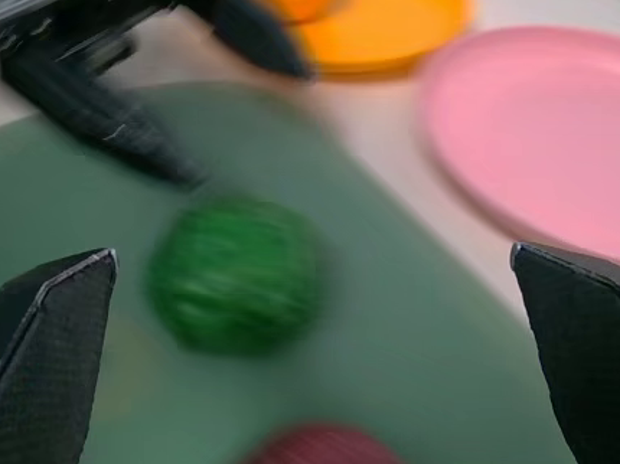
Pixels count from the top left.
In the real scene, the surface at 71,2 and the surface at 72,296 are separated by 6.4 inches, point to point.
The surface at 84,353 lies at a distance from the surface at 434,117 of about 10.7 inches.
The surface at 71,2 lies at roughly 7.9 inches from the camera.
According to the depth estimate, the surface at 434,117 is 12.6 inches from the camera.
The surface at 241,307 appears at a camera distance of 7.1 inches.
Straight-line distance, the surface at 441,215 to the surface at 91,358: 8.5 inches.
